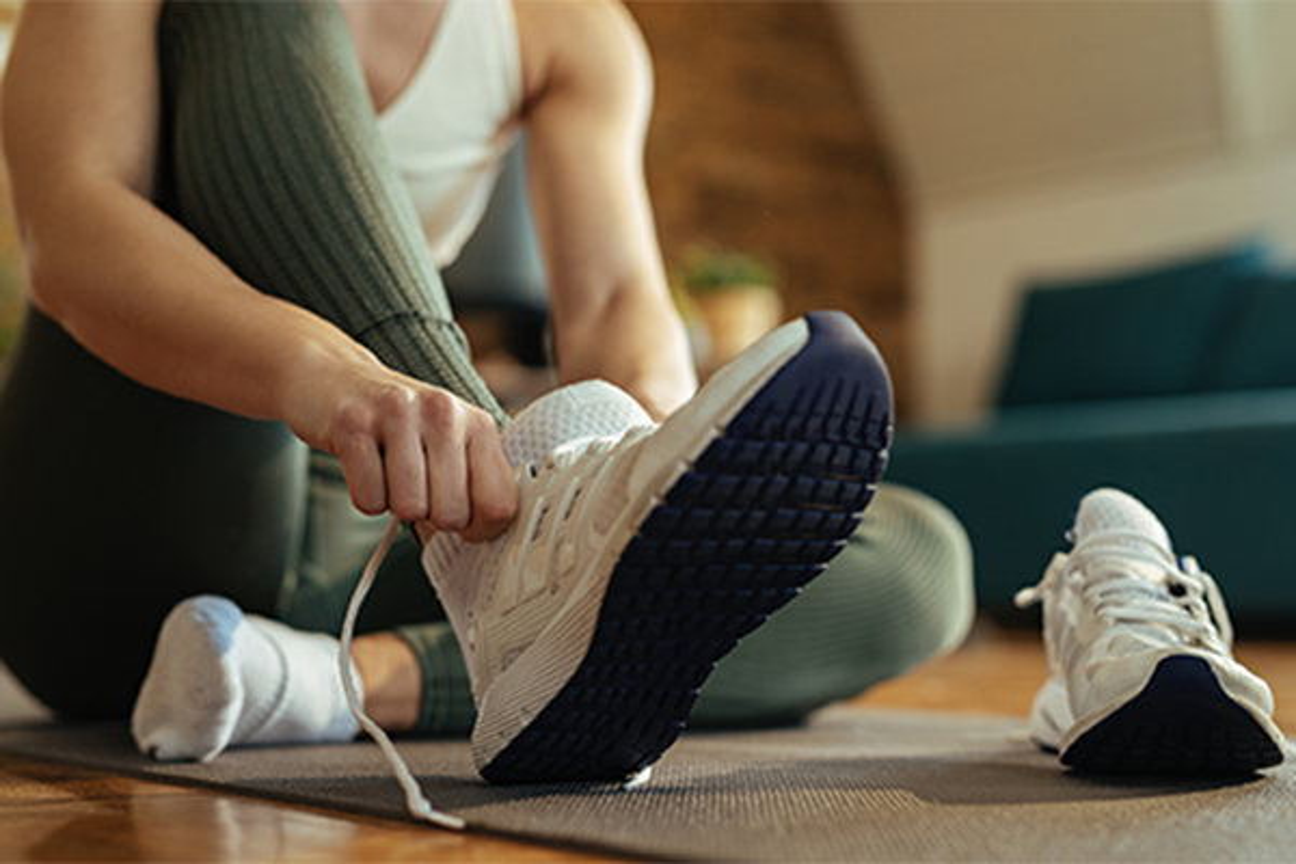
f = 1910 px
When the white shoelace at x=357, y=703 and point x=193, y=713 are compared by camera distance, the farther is point x=193, y=713.
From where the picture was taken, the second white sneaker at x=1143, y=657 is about 89 cm away.
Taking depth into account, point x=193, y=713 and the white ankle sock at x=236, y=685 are 3 cm apart.
